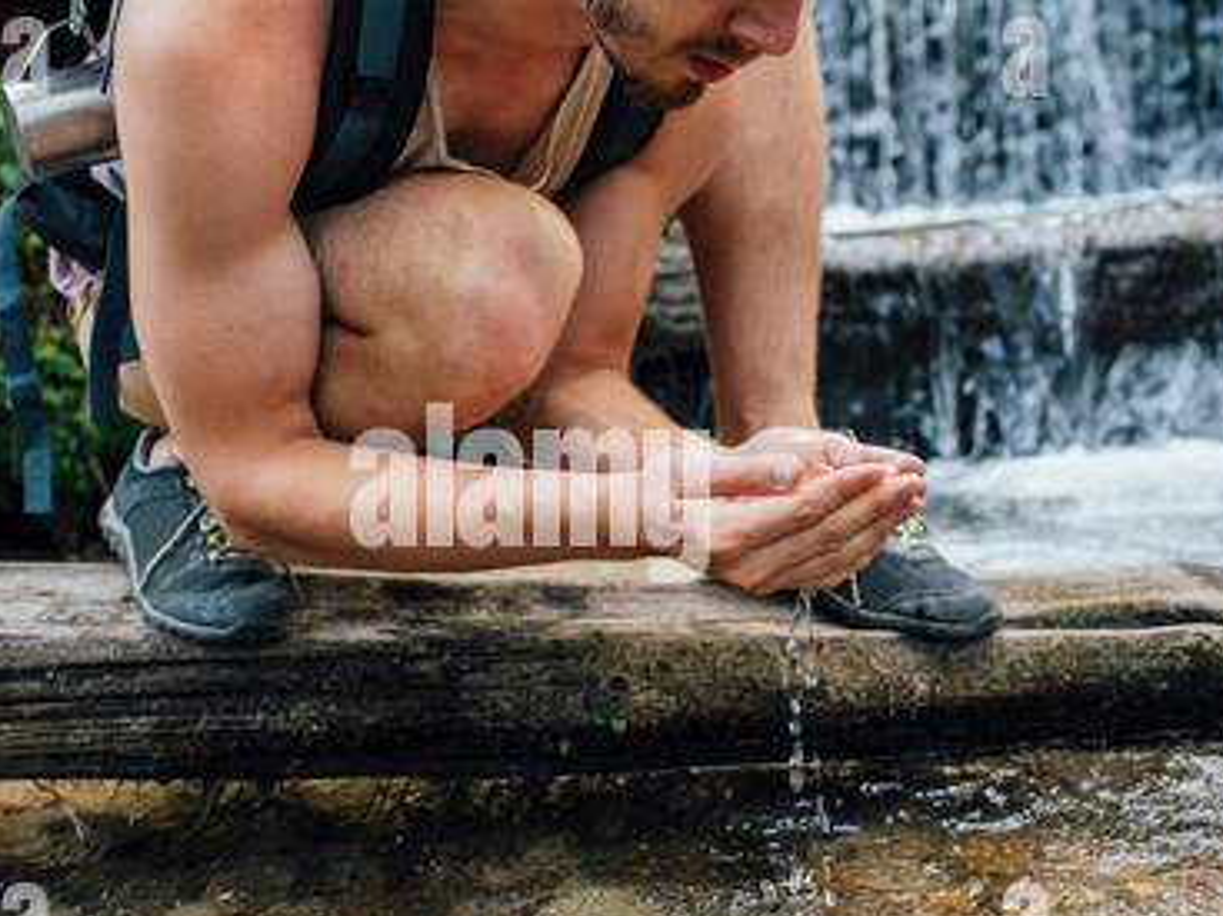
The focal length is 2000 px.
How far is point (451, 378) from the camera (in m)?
1.579
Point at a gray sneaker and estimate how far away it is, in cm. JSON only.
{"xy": [188, 557], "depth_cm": 166.4}
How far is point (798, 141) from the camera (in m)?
1.777
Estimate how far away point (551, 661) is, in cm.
165.1
